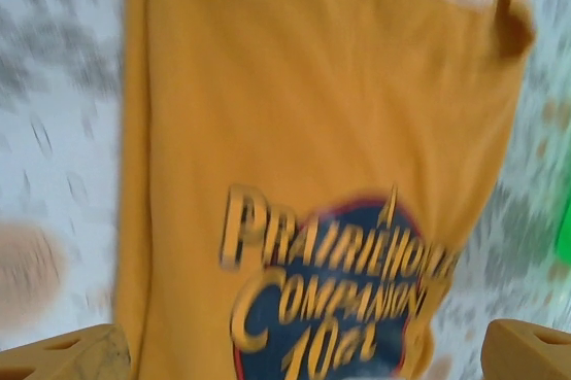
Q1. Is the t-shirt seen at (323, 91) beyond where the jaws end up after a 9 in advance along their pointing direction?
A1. No.

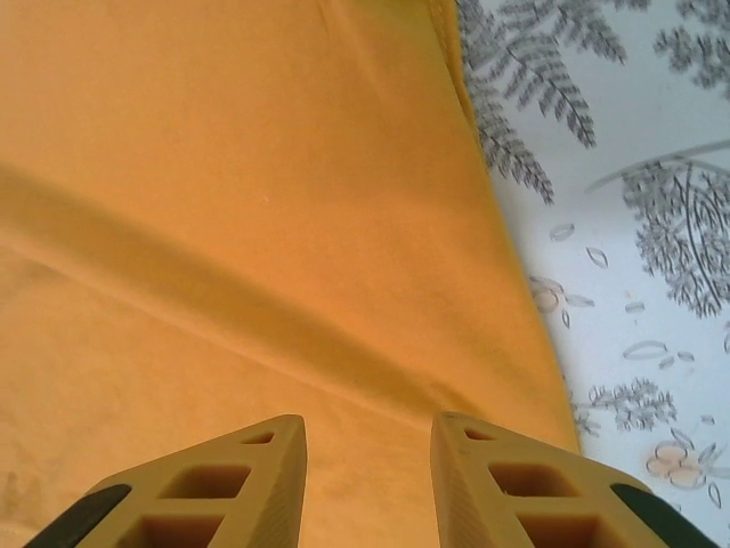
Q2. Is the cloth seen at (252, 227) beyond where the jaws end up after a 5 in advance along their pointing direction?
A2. No.

